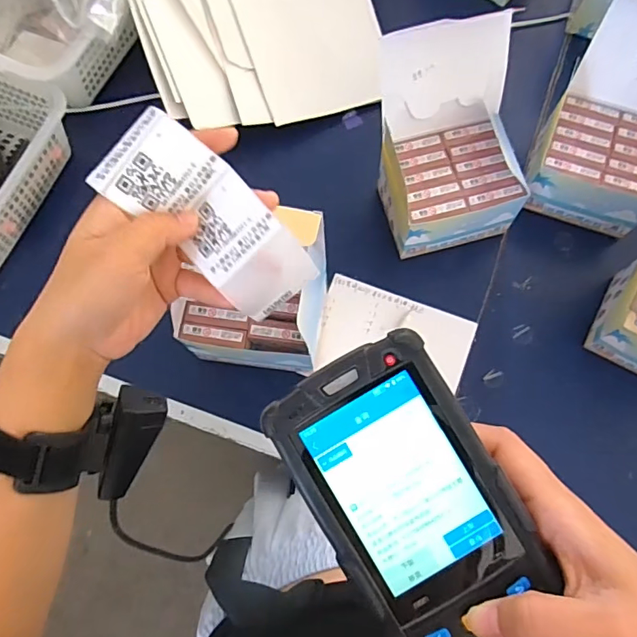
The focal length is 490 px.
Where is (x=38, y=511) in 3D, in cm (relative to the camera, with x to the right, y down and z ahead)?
(-15.5, 10.8, 27.6)

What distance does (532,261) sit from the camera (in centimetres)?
60.4

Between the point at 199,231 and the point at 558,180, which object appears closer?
the point at 199,231

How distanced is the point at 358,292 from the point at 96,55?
1.418ft

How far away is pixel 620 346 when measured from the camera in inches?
20.25

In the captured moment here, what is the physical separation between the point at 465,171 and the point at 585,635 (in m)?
0.480

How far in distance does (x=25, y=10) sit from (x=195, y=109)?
289 millimetres

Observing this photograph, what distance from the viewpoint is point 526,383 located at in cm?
56.3

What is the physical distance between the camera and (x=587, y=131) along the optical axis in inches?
21.89

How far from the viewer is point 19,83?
60.4 centimetres

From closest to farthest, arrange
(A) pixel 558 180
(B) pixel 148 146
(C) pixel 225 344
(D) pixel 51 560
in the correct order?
(B) pixel 148 146 → (D) pixel 51 560 → (C) pixel 225 344 → (A) pixel 558 180

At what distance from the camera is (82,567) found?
124.5 cm

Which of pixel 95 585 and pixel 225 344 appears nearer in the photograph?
pixel 225 344

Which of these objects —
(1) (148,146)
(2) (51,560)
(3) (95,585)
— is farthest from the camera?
(3) (95,585)

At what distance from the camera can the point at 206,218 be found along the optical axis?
276 millimetres

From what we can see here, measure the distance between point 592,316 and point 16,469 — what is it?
1.929 ft

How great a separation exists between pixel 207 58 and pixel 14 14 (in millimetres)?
278

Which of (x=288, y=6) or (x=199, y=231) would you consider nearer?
(x=199, y=231)

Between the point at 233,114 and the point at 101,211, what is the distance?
0.421m

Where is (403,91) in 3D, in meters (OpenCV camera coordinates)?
(0.089, -0.231, 0.523)

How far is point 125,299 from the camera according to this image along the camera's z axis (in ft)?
0.862

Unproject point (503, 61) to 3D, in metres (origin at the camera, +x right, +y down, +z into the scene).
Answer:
(0.192, -0.262, 0.520)

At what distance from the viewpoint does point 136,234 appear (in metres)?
0.251
